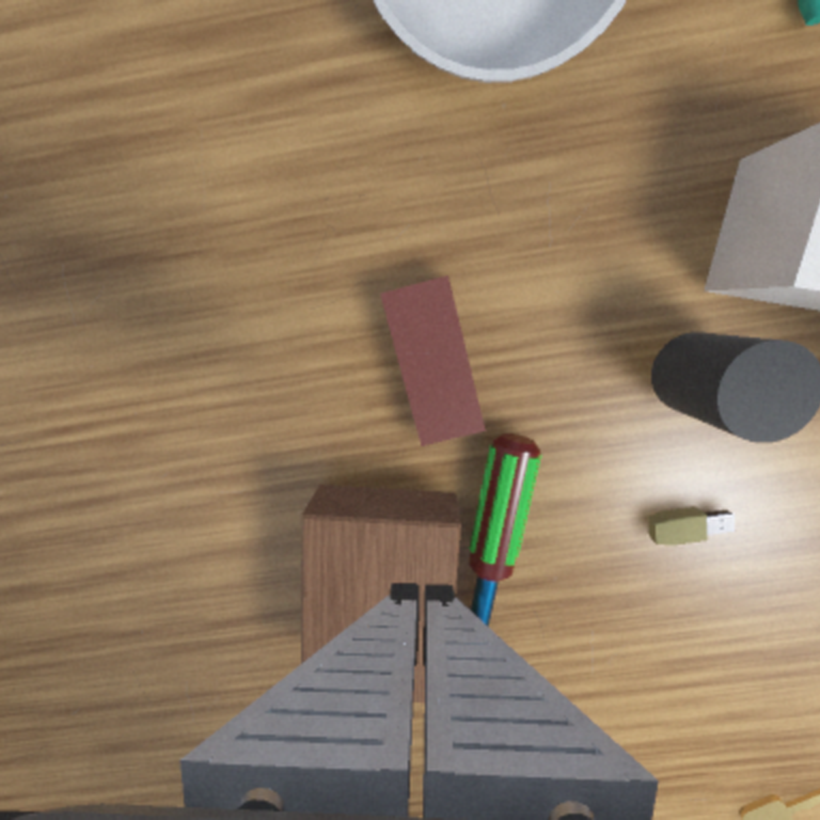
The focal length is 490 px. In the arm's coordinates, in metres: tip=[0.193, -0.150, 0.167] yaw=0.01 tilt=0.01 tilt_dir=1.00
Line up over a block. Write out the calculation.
Block: at (372, 556)
Where the gripper would land: (424, 467)
Error right in the picture ≈ -0.019 m
Error up in the picture ≈ -0.025 m
Picture right, in the arm's axes = (cos(yaw), sin(yaw)) = (cos(0.01), sin(0.01)) = (1.000, 0.010)
Picture up, in the arm's axes = (-sin(yaw), cos(yaw)) = (-0.010, 1.000)
Move = error right × picture right + error up × picture up = -0.019 × (1.000, 0.010) + (-0.025) × (-0.010, 1.000) = (-0.019, -0.025) m
Target = tip + move = (0.193, -0.150) + (-0.019, -0.025) = (0.174, -0.175) m
Distance to move = √((-0.019)² + (-0.025)²) = 0.031 m
Lined up before moving (within 0.02 m)? 0.031 ≥ 0.02, so no
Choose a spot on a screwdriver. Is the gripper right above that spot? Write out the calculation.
Screwdriver: at (500, 515)
Where the gripper would land: (424, 467)
Error right in the picture ≈ 0.031 m
Error up in the picture ≈ -0.012 m
Picture right, in the arm's axes = (cos(yaw), sin(yaw)) = (cos(0.01), sin(0.01)) = (1.000, 0.010)
Picture up, in the arm's axes = (-sin(yaw), cos(yaw)) = (-0.010, 1.000)
Move = error right × picture right + error up × picture up = 0.031 × (1.000, 0.010) + (-0.012) × (-0.010, 1.000) = (0.031, -0.012) m
Target = tip + move = (0.193, -0.150) + (0.031, -0.012) = (0.224, -0.162) m
Distance to move = √(0.031² + (-0.012)²) = 0.033 m
Lined up (within 0.02 m)? 0.033 ≥ 0.02, so no
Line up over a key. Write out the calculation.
Key: at (791, 808)
Where the gripper would land: (424, 467)
Error right in the picture ≈ 0.189 m
Error up in the picture ≈ -0.173 m
Picture right, in the arm's axes = (cos(yaw), sin(yaw)) = (cos(0.01), sin(0.01)) = (1.000, 0.010)
Picture up, in the arm's axes = (-sin(yaw), cos(yaw)) = (-0.010, 1.000)
Move = error right × picture right + error up × picture up = 0.189 × (1.000, 0.010) + (-0.173) × (-0.010, 1.000) = (0.191, -0.171) m
Target = tip + move = (0.193, -0.150) + (0.191, -0.171) = (0.384, -0.321) m
Distance to move = √(0.191² + (-0.171)²) = 0.256 m
Lined up before moving (within 0.02 m)? 0.256 ≥ 0.02, so no
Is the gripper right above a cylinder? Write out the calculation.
Cylinder: at (739, 383)
Where the gripper would land: (424, 467)
Error right in the picture ≈ 0.099 m
Error up in the picture ≈ 0.048 m
Picture right, in the arm's axes = (cos(yaw), sin(yaw)) = (cos(0.01), sin(0.01)) = (1.000, 0.010)
Picture up, in the arm's axes = (-sin(yaw), cos(yaw)) = (-0.010, 1.000)
Move = error right × picture right + error up × picture up = 0.099 × (1.000, 0.010) + 0.048 × (-0.010, 1.000) = (0.099, 0.049) m
Target = tip + move = (0.193, -0.150) + (0.099, 0.049) = (0.292, -0.101) m
Distance to move = √(0.099² + 0.049²) = 0.110 m
Lined up (within 0.02 m)? 0.110 ≥ 0.02, so no
